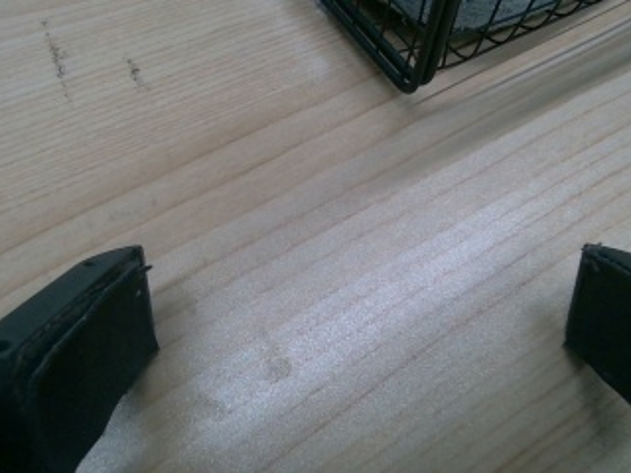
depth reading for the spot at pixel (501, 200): 11.4cm.
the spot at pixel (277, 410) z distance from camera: 9.1cm.
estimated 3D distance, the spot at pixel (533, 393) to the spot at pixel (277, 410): 5.6cm.
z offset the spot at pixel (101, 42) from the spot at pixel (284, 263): 3.6cm.
